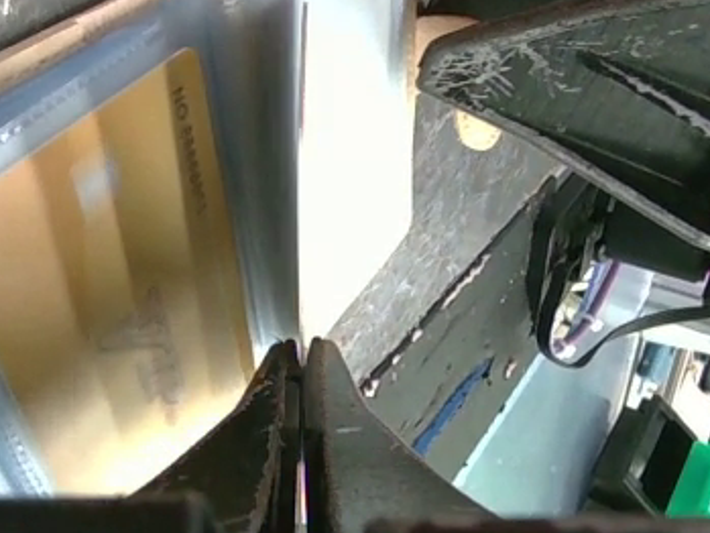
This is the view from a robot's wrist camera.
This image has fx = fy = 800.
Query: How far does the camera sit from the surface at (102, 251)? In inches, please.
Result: 5.2 inches
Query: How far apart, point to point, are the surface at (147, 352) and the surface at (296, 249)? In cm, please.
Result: 5.0 centimeters
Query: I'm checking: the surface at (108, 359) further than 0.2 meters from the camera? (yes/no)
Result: No
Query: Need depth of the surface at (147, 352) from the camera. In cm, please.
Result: 14.9 centimeters
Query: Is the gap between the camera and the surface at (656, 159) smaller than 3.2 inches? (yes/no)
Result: No
